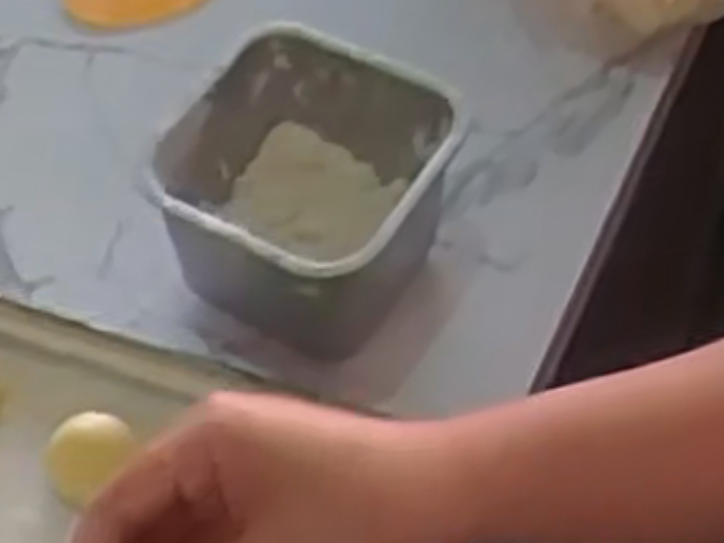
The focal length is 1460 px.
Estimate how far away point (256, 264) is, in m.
0.603
